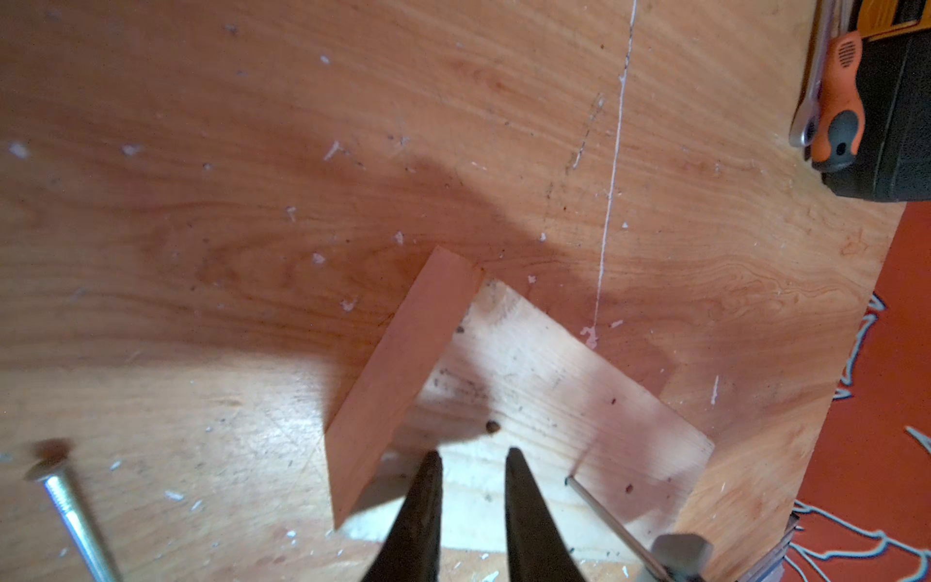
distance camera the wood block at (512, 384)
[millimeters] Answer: 103 mm
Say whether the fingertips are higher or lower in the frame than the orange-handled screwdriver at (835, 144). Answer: Lower
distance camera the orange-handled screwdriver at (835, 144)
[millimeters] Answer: 235 mm
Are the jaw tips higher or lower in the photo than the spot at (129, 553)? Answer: Higher
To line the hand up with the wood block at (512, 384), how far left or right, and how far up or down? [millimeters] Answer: 13 mm right, 14 mm up
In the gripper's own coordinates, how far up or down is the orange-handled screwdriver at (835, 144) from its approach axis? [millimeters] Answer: 65 mm up
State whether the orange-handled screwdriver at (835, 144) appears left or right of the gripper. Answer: Right
